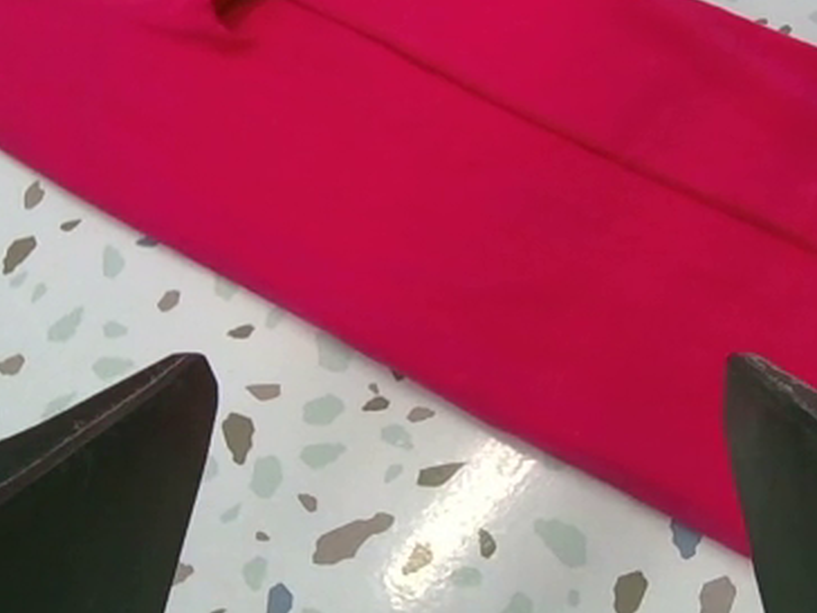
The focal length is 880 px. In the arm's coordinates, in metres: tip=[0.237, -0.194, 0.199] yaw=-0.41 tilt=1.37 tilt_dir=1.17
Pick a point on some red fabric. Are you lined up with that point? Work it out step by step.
Red fabric: pixel (521, 167)
Where the gripper would land, going straight down: (501, 567)
Gap right in the picture ≈ 0.009 m
Gap up in the picture ≈ 0.167 m
Picture right, in the arm's axes = (cos(yaw), sin(yaw)) = (cos(-0.41), sin(-0.41)) = (0.917, -0.399)
Picture up, in the arm's axes = (-sin(yaw), cos(yaw)) = (0.399, 0.917)
Move = gap right × picture right + gap up × picture up = 0.009 × (0.917, -0.399) + 0.167 × (0.399, 0.917) = (0.075, 0.150) m
New position = tip + move = (0.237, -0.194) + (0.075, 0.150) = (0.312, -0.044) m
Length of the move = √(0.075² + 0.150²) = 0.168 m
Lined up (within 0.02 m)? 0.168 ≥ 0.02, so no
